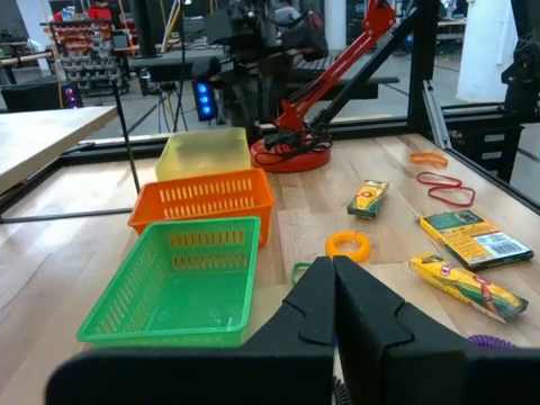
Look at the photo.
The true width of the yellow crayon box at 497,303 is 3 cm.
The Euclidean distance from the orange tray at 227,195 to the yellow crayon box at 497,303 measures 33 cm.
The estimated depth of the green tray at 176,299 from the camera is 35 cm.
